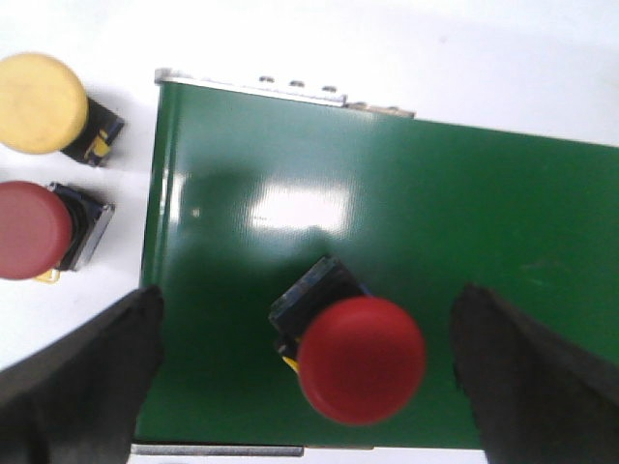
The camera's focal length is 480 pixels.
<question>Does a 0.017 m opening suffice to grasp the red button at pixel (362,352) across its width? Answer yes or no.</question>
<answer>No.</answer>
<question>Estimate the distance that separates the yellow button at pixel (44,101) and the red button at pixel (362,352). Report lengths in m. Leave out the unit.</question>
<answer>0.150</answer>
